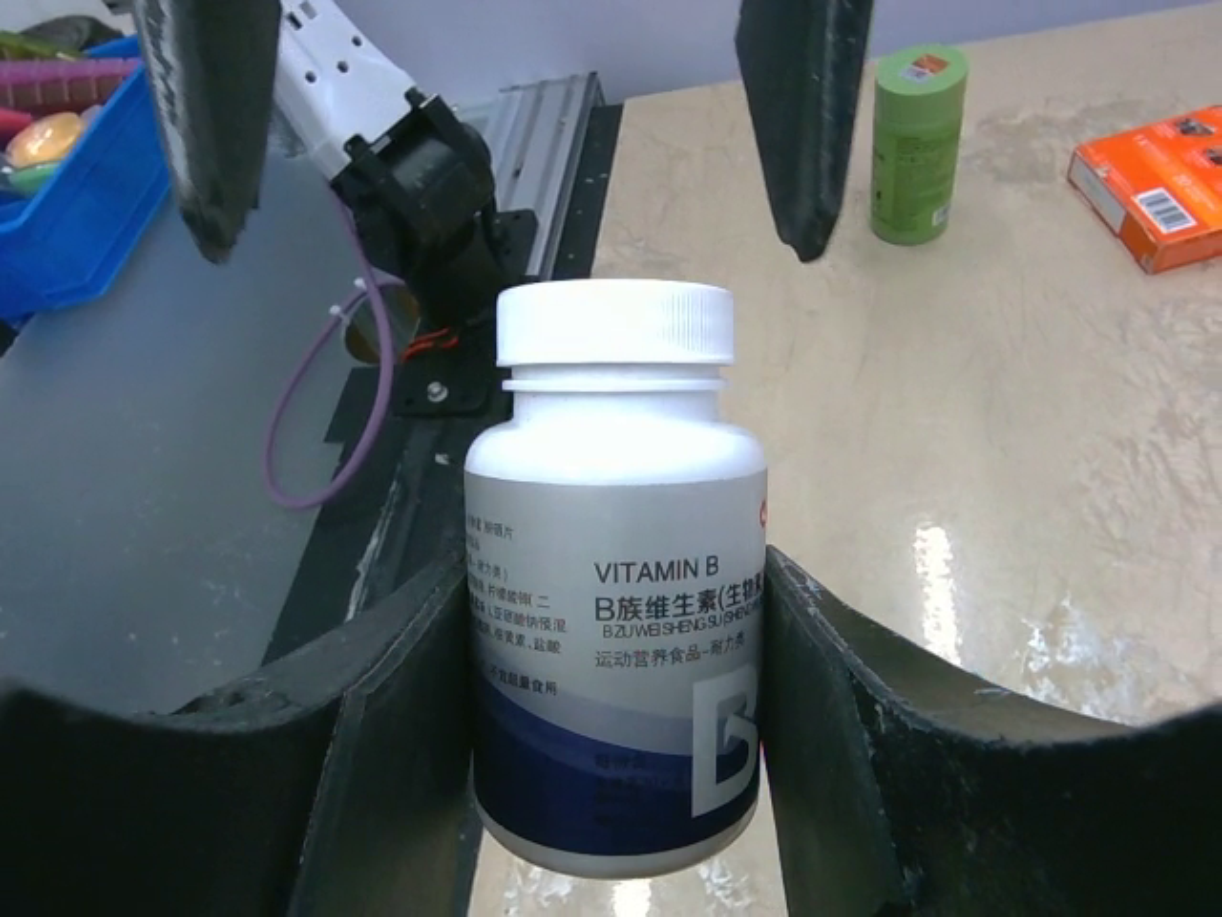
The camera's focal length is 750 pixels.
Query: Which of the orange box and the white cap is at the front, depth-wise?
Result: the white cap
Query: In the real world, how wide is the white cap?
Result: around 0.012 m
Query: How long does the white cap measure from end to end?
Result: around 0.035 m
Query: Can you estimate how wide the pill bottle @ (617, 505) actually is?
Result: around 0.045 m
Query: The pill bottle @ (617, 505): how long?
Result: around 0.086 m
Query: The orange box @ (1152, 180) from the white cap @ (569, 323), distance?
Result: around 0.483 m
